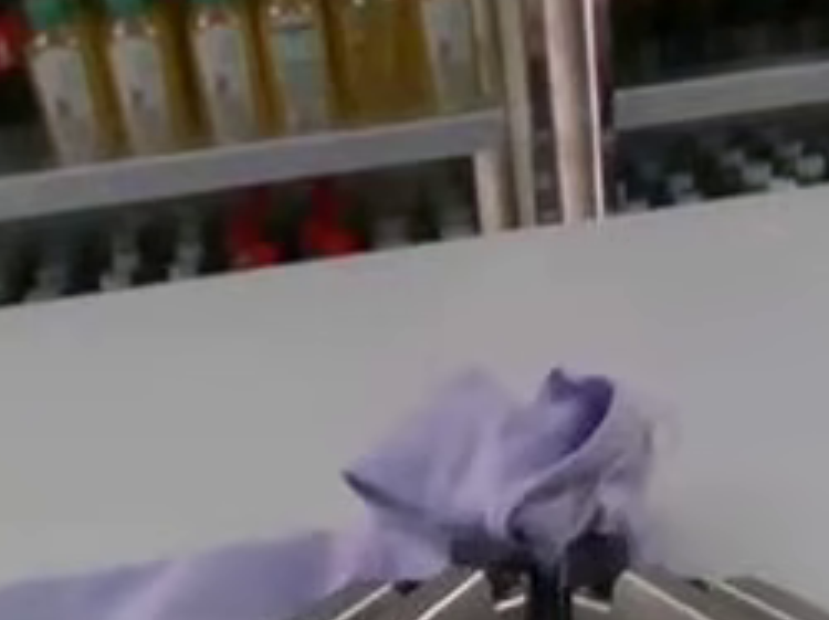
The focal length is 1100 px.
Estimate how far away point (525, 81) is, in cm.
103.6
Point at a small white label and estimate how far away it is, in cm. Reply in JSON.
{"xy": [54, 67], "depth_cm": 99.7}
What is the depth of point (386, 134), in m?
1.05
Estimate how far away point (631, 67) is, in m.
1.11
